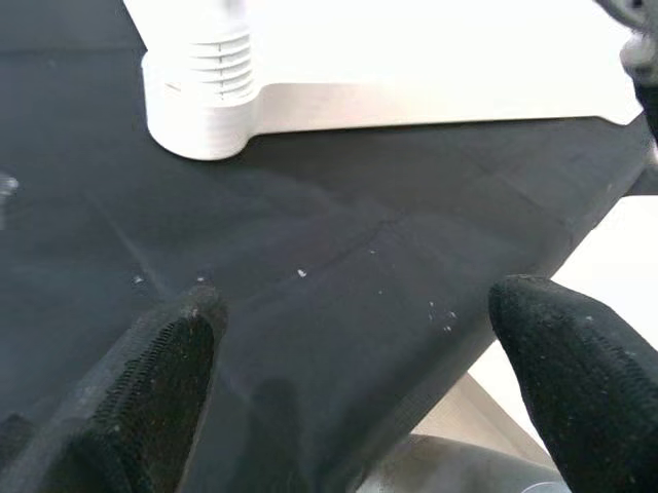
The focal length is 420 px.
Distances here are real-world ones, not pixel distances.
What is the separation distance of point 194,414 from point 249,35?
175 mm

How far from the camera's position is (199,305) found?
85 mm

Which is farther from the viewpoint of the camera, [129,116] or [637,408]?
[129,116]

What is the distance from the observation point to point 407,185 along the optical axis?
289 mm

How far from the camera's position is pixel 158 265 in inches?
7.39

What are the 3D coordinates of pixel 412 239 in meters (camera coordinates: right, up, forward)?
(0.047, 0.005, 0.256)

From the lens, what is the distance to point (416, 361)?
0.20 metres

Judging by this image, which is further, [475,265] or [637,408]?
[475,265]

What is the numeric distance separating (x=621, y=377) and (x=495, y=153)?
1.068 feet

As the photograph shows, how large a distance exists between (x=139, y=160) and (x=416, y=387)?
18.1cm

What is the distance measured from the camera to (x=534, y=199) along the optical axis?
0.33 metres

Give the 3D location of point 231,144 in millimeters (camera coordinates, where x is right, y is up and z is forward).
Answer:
(-58, 58, 236)

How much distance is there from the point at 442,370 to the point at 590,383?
14.6 centimetres

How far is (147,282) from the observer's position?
18.1 cm

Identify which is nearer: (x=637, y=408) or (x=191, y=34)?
(x=637, y=408)

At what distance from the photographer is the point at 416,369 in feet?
0.66

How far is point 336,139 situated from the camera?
29.3 cm

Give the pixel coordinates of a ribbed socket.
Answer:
[199,97]
